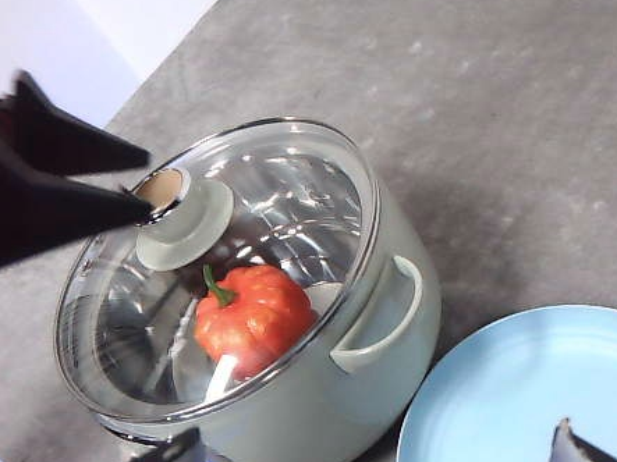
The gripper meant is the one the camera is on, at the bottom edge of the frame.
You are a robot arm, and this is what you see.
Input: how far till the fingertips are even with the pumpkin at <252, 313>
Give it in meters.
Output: Approx. 0.274 m
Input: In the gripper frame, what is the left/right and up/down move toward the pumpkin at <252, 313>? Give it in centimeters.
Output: Left by 8.3 cm, down by 7.3 cm
